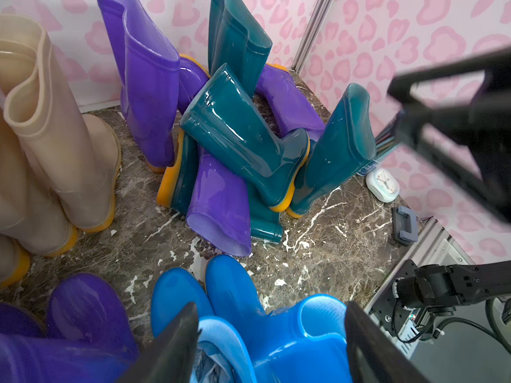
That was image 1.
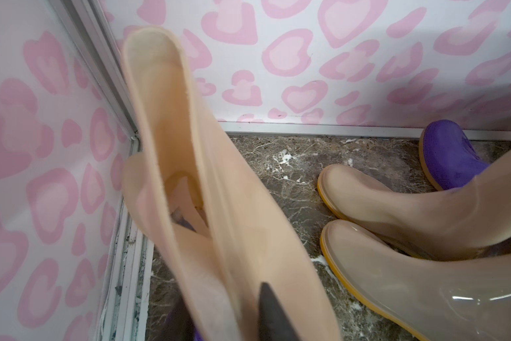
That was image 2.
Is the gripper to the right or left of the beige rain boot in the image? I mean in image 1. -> right
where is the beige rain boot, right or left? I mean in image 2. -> right
